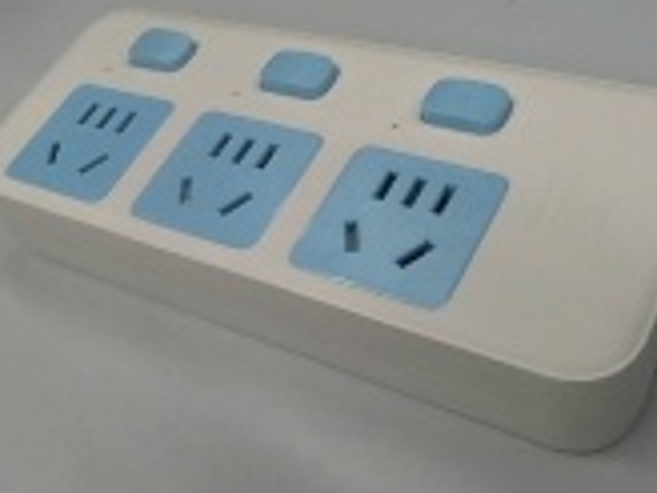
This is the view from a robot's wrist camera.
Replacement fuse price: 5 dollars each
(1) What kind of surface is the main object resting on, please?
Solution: A plain, light grey surface
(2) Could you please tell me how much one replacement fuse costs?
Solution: One replacement fuse costs 5 dollars.
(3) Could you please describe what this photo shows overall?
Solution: The photo shows a white power strip with rounded corners, seen at an angle. It has three light blue socket panels, each with a matching blue button above it. It rests on a plain, pale grey surface.
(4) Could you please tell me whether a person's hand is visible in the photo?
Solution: No, there is no hand visible in the photo.
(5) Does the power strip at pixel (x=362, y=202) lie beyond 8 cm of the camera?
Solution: yes
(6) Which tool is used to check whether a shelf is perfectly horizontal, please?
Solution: A spirit level
